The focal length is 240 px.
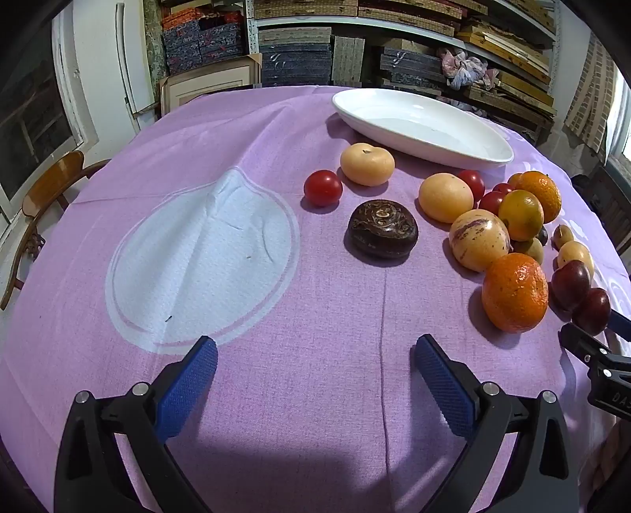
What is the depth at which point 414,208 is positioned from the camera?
0.181 meters

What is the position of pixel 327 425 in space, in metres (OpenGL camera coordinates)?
(0.005, -0.071, -0.095)

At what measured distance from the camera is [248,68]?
927mm

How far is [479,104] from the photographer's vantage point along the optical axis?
2.988ft

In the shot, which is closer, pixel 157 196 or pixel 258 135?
pixel 157 196

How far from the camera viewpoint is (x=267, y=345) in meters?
0.118

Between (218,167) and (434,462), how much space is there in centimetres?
29.2

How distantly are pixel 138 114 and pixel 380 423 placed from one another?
167.6cm

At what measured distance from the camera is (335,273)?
145mm

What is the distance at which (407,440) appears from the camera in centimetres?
8.7

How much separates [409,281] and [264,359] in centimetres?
9.4

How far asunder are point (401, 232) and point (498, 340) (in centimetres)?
9.2

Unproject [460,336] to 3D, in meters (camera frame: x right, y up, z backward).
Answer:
(0.082, -0.039, -0.118)

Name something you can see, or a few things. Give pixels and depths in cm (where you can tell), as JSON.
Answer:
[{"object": "tomato", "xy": [323, 187], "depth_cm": 16.4}, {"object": "white oval dish", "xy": [422, 127], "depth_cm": 28.9}, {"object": "striped melon", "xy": [478, 244], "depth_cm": 12.5}, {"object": "wooden chair", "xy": [51, 185]}, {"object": "purple tablecloth", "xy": [315, 276], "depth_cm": 14.4}, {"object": "mandarin", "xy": [515, 292], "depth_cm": 9.5}]

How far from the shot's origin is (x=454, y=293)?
135 mm

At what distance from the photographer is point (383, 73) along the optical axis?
1.003 m

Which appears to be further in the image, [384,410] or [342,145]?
[342,145]

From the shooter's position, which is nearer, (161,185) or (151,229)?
(151,229)
